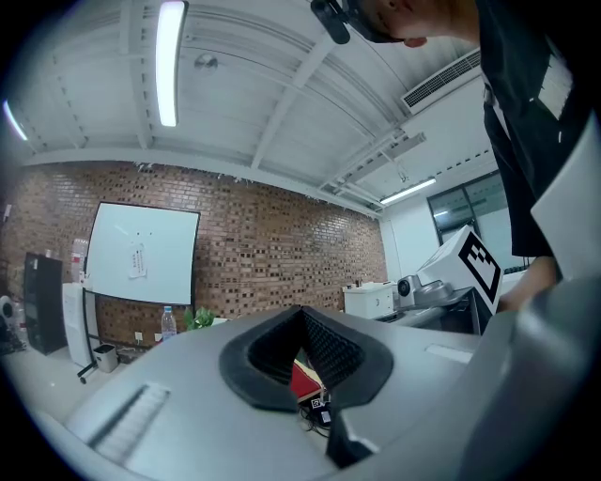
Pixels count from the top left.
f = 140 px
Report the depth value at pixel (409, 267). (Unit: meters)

3.112 meters

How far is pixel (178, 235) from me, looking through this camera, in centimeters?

113.3 centimeters

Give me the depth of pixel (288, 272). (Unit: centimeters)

203.3 centimeters

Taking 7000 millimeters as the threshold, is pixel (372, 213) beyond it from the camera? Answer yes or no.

no

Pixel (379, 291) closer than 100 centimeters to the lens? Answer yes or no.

no

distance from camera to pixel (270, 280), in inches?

73.3 inches

